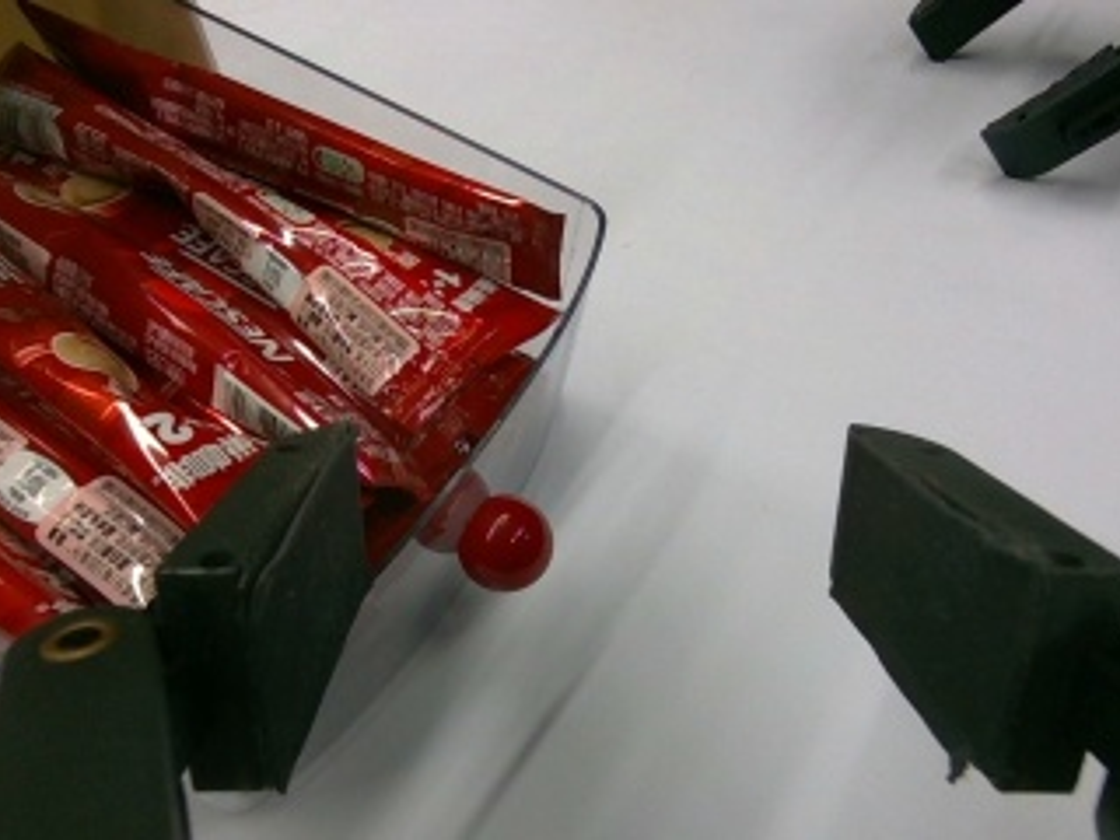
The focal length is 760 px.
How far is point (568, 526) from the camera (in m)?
0.176
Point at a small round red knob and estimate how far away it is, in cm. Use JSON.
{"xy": [505, 547], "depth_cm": 13.2}
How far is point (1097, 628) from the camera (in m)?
0.065
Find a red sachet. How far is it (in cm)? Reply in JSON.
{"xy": [253, 131], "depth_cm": 16.7}
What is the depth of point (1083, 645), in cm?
6.6
